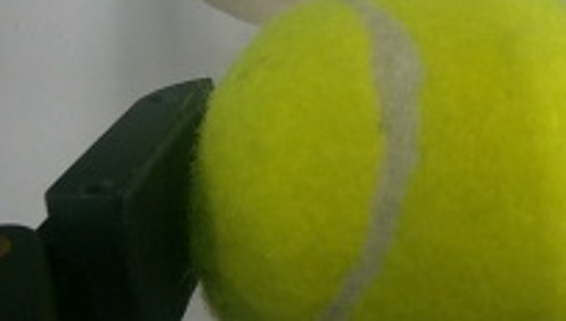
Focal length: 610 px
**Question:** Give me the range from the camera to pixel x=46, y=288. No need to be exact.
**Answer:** around 7 cm

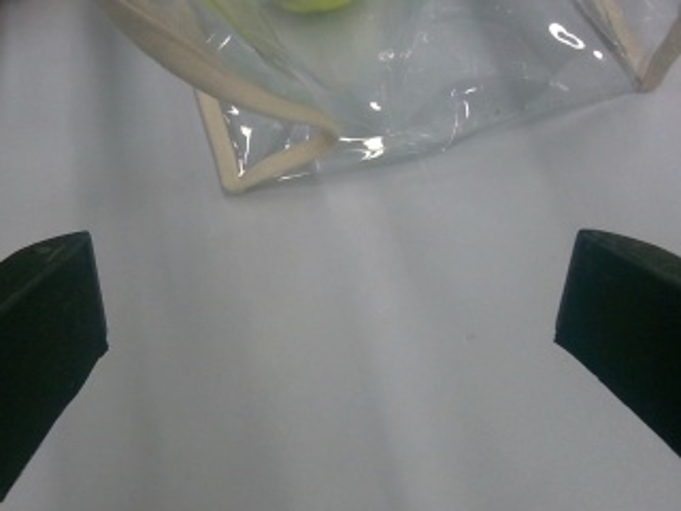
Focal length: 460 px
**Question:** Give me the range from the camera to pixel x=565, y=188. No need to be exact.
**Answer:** around 25 cm

